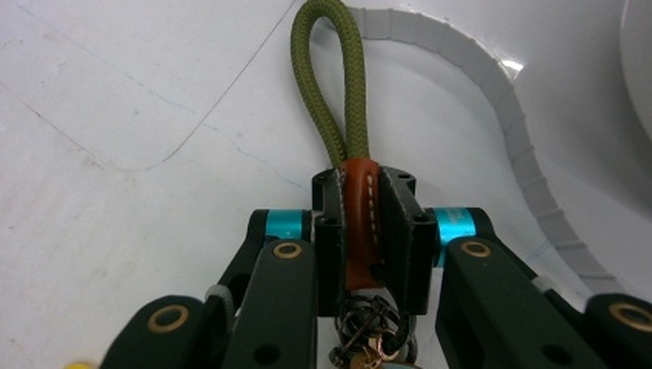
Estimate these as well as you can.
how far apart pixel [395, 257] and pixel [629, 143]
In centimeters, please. 8 centimetres
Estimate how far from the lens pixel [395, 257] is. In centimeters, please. 8 centimetres
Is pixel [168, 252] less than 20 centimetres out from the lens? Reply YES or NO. YES
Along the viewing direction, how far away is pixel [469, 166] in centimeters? 12 centimetres
